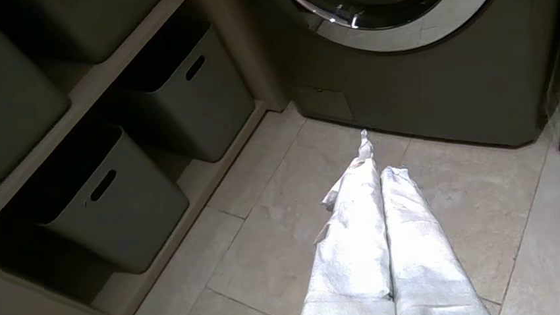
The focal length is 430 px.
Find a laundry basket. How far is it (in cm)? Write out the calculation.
Location: (100, 196)
Edges: (76, 242), (137, 146)
Size in the image = √((137 − 76)² + (242 − 146)²) = 114 px
Actual size ≈ 25.4 cm
Distance from the camera = focal length × actual size ÷ size in the image = 430 × 25.4 ÷ 114 = 95.8 cm
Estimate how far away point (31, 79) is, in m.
0.80
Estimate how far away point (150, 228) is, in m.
1.12
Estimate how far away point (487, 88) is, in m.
0.93
